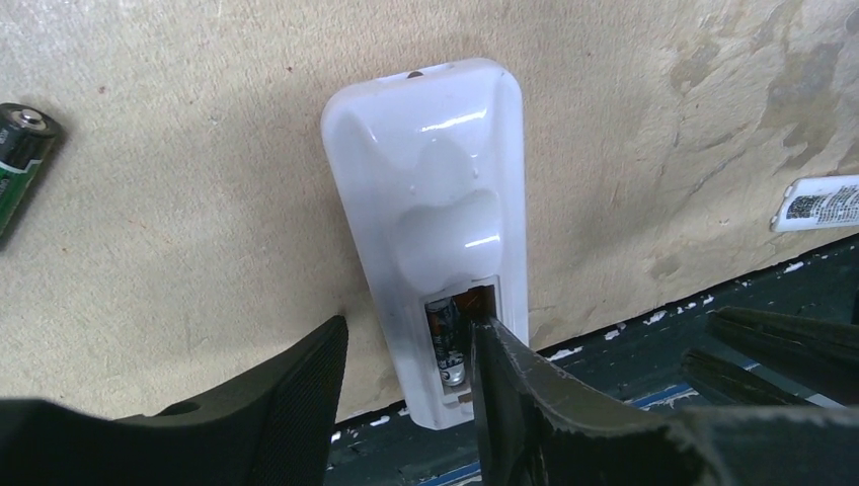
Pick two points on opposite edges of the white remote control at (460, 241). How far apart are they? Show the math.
True span ≈ 4.7 cm
Edge pixels: (362, 266), (525, 225)
Span in the image = √((525 - 362)² + (266 - 225)²) = 168 px
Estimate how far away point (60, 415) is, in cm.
3.5
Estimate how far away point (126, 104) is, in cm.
9.7
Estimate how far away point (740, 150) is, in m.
0.150
